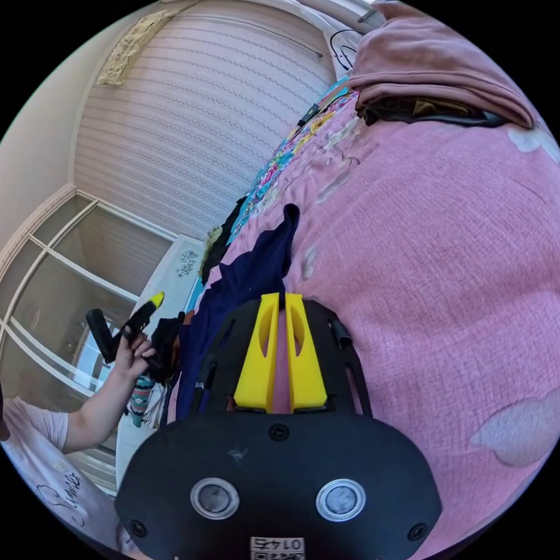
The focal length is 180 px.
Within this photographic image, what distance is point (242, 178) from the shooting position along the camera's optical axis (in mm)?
1599

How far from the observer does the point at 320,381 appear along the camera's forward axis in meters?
0.062

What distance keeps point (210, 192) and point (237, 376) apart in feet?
6.629

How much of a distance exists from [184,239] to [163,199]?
55.1 cm

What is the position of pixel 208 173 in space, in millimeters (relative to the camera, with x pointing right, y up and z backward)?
(-709, 1086, -1531)

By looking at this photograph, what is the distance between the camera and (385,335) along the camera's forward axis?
0.072 m

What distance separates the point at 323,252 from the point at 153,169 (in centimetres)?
218.1

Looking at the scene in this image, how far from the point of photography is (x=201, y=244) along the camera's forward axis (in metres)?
2.072

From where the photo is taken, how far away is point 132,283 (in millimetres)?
1504

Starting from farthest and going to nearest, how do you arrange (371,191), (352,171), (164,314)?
(164,314) → (352,171) → (371,191)

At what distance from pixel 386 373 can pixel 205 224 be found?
2.231 m

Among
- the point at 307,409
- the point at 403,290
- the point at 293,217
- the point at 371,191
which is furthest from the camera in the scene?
the point at 293,217

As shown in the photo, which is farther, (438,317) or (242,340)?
(242,340)

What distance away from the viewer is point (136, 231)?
176.9cm

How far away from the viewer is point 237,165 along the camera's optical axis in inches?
59.22

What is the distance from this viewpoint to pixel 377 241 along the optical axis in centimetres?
10.0

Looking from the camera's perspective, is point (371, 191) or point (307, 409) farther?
point (371, 191)

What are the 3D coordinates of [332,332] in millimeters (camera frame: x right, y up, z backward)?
(28, -27, -87)

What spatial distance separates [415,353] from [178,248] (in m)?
2.246

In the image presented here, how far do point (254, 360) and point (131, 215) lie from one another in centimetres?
262.6

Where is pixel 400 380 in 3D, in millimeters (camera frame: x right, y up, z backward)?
(51, -41, -55)

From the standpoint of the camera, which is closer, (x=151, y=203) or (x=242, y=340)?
(x=242, y=340)

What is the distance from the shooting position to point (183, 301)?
5.126 feet
